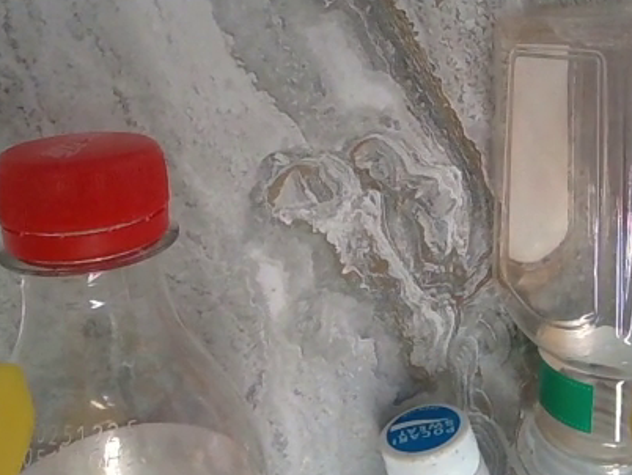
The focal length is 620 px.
### Suppose the blue-and-white cap located at (423, 433) is moved to where the green-collar bottle located at (612, 244) now sits. Which way does it go in the image, left or right?
Right

### If the two objects were slid sideways until they lined up along the camera's line of sight, which would be blocked from view, the red-cap bottle located at (80, 200) or the blue-and-white cap located at (423, 433)?
The blue-and-white cap

### In a camera coordinate system whose z axis points into the scene, would the blue-and-white cap located at (423, 433) sit at a higher z than the red-cap bottle located at (80, 200)?
Yes

### If the green-collar bottle located at (612, 244) is tapped gently on its left side as the camera sees it, so it shifts a bit, are the blue-and-white cap located at (423, 433) and the green-collar bottle located at (612, 244) further apart or closer together afterwards?
Further apart

### Zoomed in at the bottom of this image and scrolling up, which of the red-cap bottle located at (80, 200) or the blue-and-white cap located at (423, 433) comes into view first?
The blue-and-white cap

